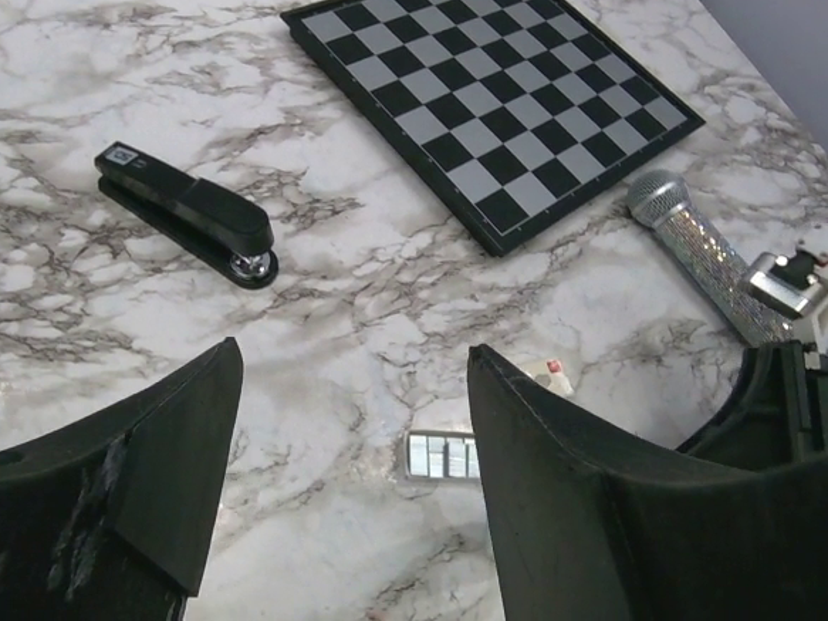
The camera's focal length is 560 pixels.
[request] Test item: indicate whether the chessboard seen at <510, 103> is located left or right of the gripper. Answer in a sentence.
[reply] Compared with the jaws, the chessboard seen at <510, 103> is off to the right.
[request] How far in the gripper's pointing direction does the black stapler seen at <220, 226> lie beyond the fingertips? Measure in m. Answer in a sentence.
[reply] The axial distance from the jaws to the black stapler seen at <220, 226> is 0.182 m.
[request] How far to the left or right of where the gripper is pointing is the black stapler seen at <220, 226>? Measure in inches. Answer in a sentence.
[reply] The lateral move that lines the hand up with the black stapler seen at <220, 226> is 3.8 in left.
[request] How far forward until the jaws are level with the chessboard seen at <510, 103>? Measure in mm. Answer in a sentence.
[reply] Ignoring sideways offset, the chessboard seen at <510, 103> is ahead of the fingertips along the gripper's axis by 390 mm.
